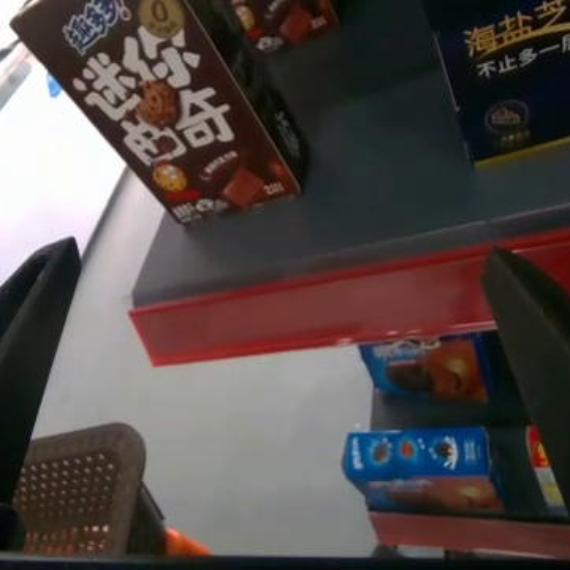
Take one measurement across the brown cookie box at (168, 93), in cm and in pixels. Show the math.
Real size: about 9.1 cm
Edge pixels: (111, 143), (241, 31)
Apparent size = sqrt((241 - 111)^2 + (143 - 31)^2) = 172 px
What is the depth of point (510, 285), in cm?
11.5
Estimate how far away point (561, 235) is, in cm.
20.4
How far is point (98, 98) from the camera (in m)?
0.268
